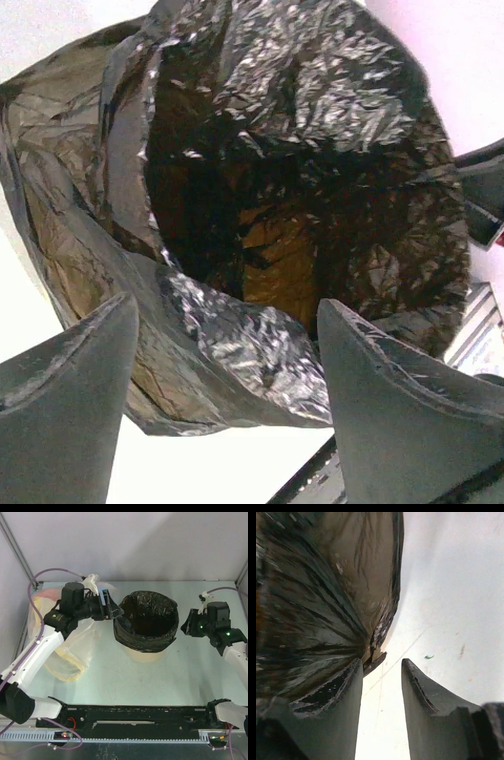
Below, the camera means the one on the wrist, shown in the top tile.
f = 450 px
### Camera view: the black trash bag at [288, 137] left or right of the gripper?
right

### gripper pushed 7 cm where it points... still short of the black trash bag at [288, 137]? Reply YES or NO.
YES

